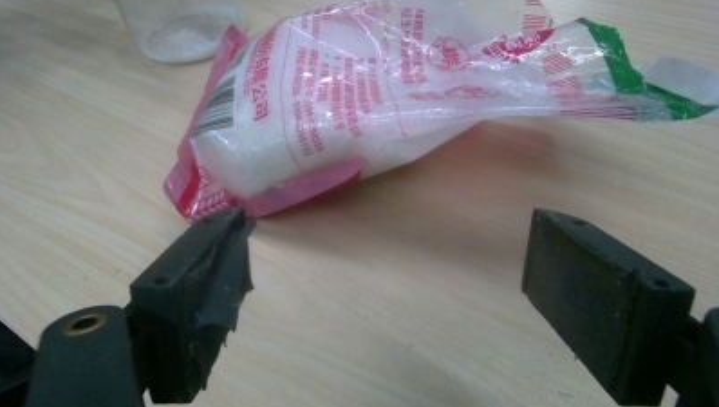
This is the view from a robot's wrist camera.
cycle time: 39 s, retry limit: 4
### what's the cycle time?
39 s

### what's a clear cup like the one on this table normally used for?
holding drinks

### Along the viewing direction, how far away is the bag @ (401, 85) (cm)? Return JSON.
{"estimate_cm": 15.4}

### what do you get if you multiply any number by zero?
Any number multiplied by zero is zero.

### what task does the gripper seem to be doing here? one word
grasping

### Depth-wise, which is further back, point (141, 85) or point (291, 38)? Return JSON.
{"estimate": "point (141, 85)"}

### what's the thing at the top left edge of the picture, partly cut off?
a clear plastic cup

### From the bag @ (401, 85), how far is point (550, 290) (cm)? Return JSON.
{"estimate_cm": 9.6}

